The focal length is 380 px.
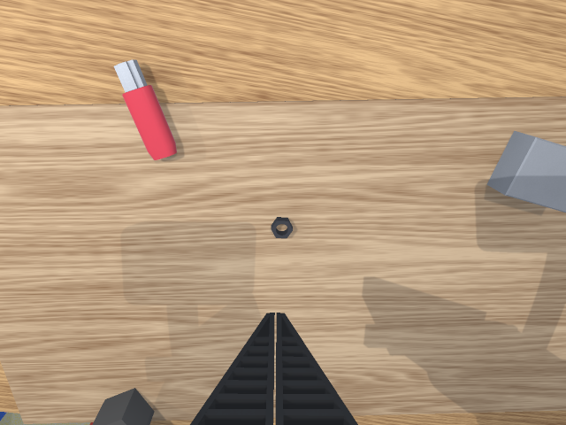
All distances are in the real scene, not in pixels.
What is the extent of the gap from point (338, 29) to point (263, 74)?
0.164 feet

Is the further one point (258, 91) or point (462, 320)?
point (462, 320)

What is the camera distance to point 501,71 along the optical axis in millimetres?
227

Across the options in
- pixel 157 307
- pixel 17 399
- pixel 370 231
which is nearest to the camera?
pixel 370 231

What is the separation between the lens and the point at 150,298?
0.279 metres

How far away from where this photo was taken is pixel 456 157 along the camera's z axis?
0.799ft

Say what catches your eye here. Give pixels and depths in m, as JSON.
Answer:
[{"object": "plug", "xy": [146, 111], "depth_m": 0.218}, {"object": "nut", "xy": [281, 233], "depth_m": 0.258}, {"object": "block", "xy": [532, 172], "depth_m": 0.224}]

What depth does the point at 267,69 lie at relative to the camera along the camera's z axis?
0.225 metres

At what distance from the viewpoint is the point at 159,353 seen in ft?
0.979

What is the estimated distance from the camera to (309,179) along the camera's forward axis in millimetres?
247

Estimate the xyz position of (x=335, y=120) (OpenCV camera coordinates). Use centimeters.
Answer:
(3.3, -5.7, 23.4)

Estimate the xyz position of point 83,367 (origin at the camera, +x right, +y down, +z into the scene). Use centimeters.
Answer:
(-16.0, 12.4, 30.2)

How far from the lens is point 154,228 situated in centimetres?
25.8

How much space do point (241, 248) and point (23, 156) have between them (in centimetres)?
15.0

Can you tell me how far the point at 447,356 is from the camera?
305 mm

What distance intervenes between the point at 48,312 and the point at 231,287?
0.139 m

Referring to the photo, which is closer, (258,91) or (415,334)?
(258,91)

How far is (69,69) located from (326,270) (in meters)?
0.208
